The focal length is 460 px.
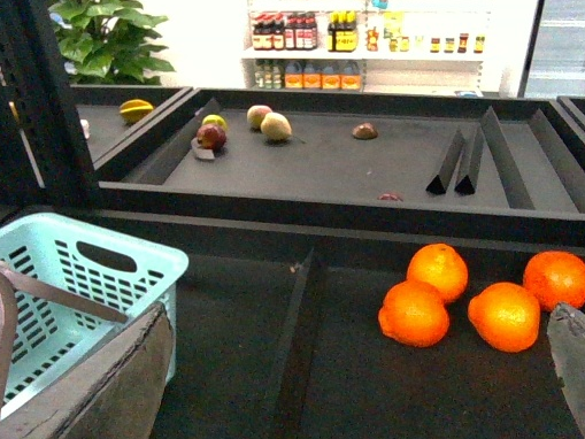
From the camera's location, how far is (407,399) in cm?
56.6

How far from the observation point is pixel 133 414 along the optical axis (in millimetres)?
85

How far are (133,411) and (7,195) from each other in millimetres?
955

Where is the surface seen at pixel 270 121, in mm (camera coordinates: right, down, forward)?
(-58, -265, 1234)

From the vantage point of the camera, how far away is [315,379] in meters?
0.60

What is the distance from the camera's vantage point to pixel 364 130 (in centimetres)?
124.9

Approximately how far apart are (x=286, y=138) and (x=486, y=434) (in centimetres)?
91.0

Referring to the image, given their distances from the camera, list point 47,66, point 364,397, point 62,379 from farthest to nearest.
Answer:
1. point 47,66
2. point 364,397
3. point 62,379

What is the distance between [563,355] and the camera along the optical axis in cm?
9.2

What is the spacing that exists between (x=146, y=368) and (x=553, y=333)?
8.5 cm

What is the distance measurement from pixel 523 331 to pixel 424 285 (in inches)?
5.43

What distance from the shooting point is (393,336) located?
0.63 meters

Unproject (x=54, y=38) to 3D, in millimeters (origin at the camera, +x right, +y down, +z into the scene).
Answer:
(-404, -308, 785)

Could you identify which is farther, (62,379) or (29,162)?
(29,162)

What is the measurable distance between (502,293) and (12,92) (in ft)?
2.80

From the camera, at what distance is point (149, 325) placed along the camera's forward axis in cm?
9.2

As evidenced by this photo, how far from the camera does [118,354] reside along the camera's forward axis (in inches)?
3.26

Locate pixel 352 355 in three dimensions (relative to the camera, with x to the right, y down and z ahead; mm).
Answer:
(82, 186, 626)

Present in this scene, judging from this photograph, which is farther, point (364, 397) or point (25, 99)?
point (25, 99)

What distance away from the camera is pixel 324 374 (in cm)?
60.7

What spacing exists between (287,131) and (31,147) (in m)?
0.62

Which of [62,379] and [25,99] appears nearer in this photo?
[62,379]

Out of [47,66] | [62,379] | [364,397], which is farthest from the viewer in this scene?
[47,66]
